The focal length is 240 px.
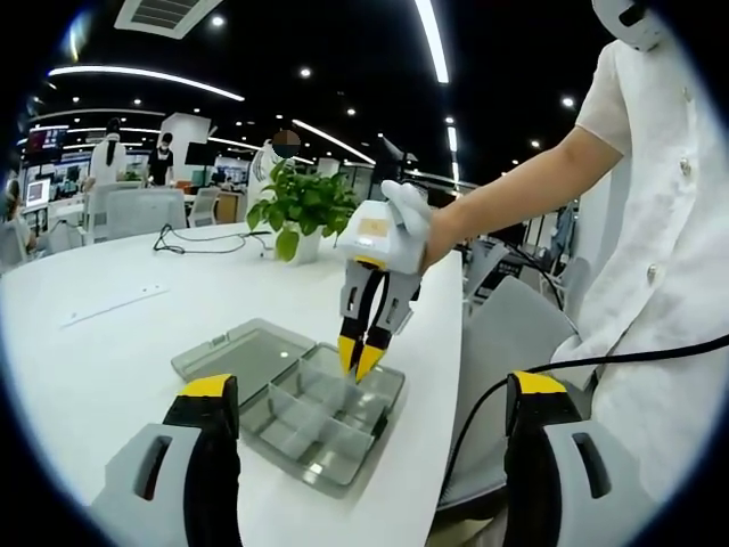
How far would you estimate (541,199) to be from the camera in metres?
0.23

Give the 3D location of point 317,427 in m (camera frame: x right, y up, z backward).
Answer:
(-0.051, -0.151, -0.194)

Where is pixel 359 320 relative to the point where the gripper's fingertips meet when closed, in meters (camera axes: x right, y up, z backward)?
(-0.014, 0.008, -0.133)

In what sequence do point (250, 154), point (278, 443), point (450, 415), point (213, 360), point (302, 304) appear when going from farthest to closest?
point (250, 154), point (302, 304), point (450, 415), point (213, 360), point (278, 443)

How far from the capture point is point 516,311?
1.168 feet

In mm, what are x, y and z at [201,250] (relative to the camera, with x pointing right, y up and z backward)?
(-554, 73, -647)

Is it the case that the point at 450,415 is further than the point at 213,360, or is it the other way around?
the point at 450,415

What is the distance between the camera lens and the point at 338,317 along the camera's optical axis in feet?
1.50

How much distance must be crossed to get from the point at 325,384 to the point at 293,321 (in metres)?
0.16

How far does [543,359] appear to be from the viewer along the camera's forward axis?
21.5 cm

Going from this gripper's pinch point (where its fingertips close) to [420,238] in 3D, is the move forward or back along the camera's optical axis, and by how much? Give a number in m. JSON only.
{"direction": "forward", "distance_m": 0.076}

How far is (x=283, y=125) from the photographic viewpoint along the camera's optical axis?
14.431 feet

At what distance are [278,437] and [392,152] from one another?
222.3 cm

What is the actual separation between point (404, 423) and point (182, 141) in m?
5.74

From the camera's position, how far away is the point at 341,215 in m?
0.68

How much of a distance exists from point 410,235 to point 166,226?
815mm

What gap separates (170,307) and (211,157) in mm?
3725

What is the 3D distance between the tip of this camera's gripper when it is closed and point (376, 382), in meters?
0.17

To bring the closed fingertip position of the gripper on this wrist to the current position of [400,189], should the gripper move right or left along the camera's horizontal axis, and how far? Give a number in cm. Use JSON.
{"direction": "right", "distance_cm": 2.1}

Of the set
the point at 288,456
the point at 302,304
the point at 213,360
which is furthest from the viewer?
the point at 302,304

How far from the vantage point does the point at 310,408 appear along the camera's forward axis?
0.18 meters

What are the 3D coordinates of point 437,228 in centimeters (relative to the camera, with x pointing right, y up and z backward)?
(7.4, 4.8, -25.0)

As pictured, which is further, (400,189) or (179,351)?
(179,351)

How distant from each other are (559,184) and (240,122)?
603.8 cm

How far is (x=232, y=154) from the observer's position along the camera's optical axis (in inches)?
175.60

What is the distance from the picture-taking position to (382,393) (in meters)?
0.27

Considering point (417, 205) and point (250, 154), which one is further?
point (250, 154)
